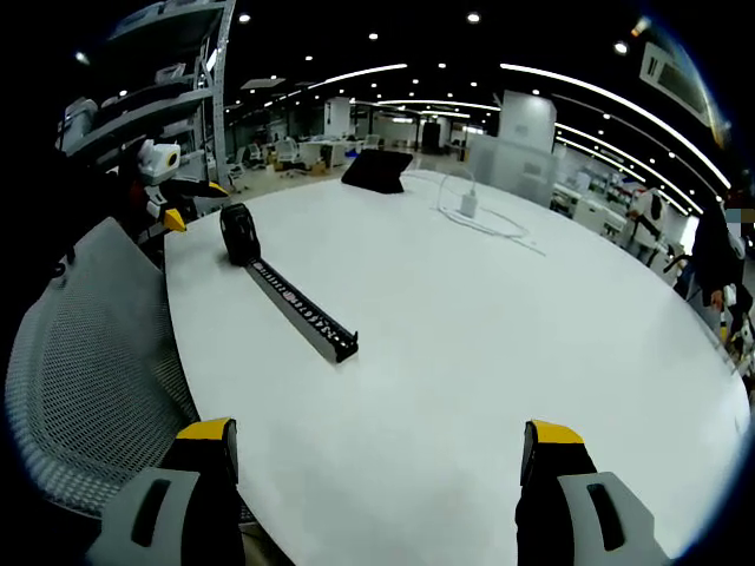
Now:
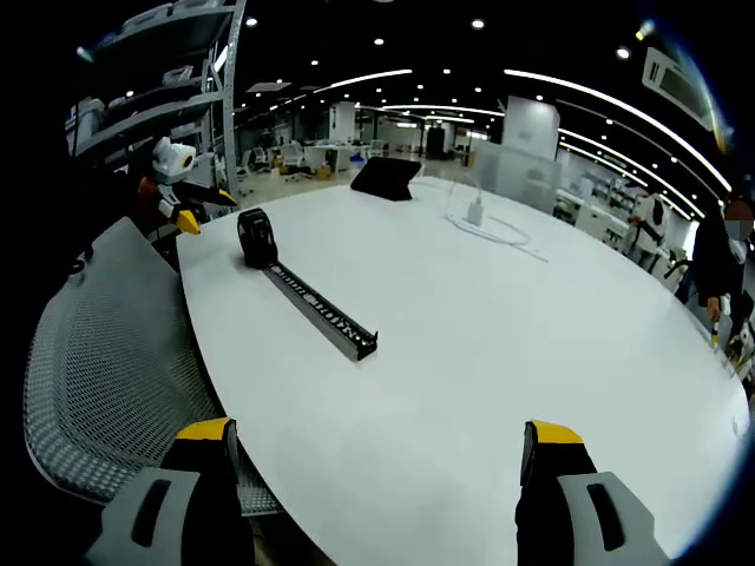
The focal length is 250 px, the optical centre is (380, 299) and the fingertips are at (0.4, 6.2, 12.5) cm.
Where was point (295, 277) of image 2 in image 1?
[276, 274]
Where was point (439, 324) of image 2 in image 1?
[427, 322]
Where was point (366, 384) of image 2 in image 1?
[346, 389]
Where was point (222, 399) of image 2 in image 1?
[196, 406]
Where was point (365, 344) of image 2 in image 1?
[345, 345]
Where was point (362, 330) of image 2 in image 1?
[342, 330]
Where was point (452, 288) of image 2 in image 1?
[442, 282]
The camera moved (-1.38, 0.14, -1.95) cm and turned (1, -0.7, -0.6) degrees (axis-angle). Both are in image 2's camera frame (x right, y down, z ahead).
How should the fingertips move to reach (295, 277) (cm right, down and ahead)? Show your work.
In image 1: (276, 274)
Lens distortion: too large to triangulate
Depth by eye ≈ 31.7 cm
Right of the camera ≈ -11.2 cm
Down from the camera ≈ -2.9 cm
Offset = (right, down, depth) - fingertips = (-11.2, -2.9, 31.7) - (0.4, 6.2, 12.5) = (-11.6, -9.1, 19.2) cm
Between the fingers? no
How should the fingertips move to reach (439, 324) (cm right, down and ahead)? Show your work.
In image 1: (427, 322)
Lens distortion: small
Corrected for the turn = (427, 322) rotated by (-1, 0.7, 0.6) degrees = (430, 327)
Parallax in x = 430 - 439 = -9 px, too small to triangulate
Depth by eye ≈ 27.1 cm
Right of the camera = (x - centre x) · depth / focal length = (439 - 380) · 27.1 / 250 = 6.4 cm
Down from the camera = (y - centre y) · depth / focal length = (324 - 299) · 27.1 / 250 = 2.7 cm
Offset = (right, down, depth) - fingertips = (6.4, 2.7, 27.1) - (0.4, 6.2, 12.5) = (6.0, -3.5, 14.6) cm
Between the fingers? no
